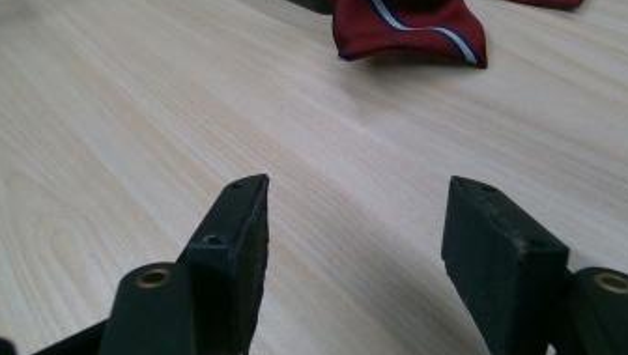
From the camera's viewpoint, the closer of the surface at [307, 163] and the surface at [152, 55] is the surface at [307, 163].
Of the surface at [23, 77] and the surface at [185, 107], the camera is farther from the surface at [23, 77].
Weighing the surface at [90, 10] against the surface at [81, 253] for camera distance, the nearer is the surface at [81, 253].
From the viewpoint of this photo, the surface at [120, 32] is 23.5cm away.
The vector from the surface at [120, 32] to the surface at [185, 107] has a length of 8.2cm.
